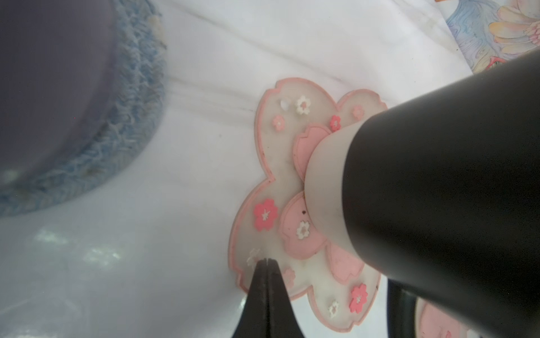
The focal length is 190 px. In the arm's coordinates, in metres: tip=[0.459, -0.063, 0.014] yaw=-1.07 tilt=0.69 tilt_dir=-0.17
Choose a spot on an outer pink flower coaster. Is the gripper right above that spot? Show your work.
Outer pink flower coaster: at (274, 231)
Going straight down, the gripper lands at: (264, 269)
Gap right in the picture: about 0.006 m
Gap up in the picture: about 0.017 m
Picture right, in the arm's axes = (cos(yaw), sin(yaw)) = (cos(-1.07), sin(-1.07)) = (0.480, -0.877)
Picture up, in the arm's axes = (-sin(yaw), cos(yaw)) = (0.877, 0.480)
Move = gap right * picture right + gap up * picture up = 0.006 * (0.480, -0.877) + 0.017 * (0.877, 0.480) = (0.018, 0.003) m
Goal = tip + move = (0.459, -0.063) + (0.018, 0.003) = (0.477, -0.060) m
Length of the move = sqrt(0.018^2 + 0.003^2) = 0.018 m
Lined up (within 0.02 m)? 0.018 < 0.02, so yes
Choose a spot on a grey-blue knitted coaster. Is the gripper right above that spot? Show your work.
Grey-blue knitted coaster: at (126, 133)
Going straight down, the gripper lands at: (264, 269)
Gap right in the picture: about -0.060 m
Gap up in the picture: about 0.061 m
Picture right, in the arm's axes = (cos(yaw), sin(yaw)) = (cos(-1.07), sin(-1.07)) = (0.480, -0.877)
Picture up, in the arm's axes = (-sin(yaw), cos(yaw)) = (0.877, 0.480)
Move = gap right * picture right + gap up * picture up = -0.060 * (0.480, -0.877) + 0.061 * (0.877, 0.480) = (0.025, 0.082) m
Goal = tip + move = (0.459, -0.063) + (0.025, 0.082) = (0.484, 0.019) m
Length of the move = sqrt(0.025^2 + 0.082^2) = 0.086 m
Lined up (within 0.02 m)? 0.086 >= 0.02, so no
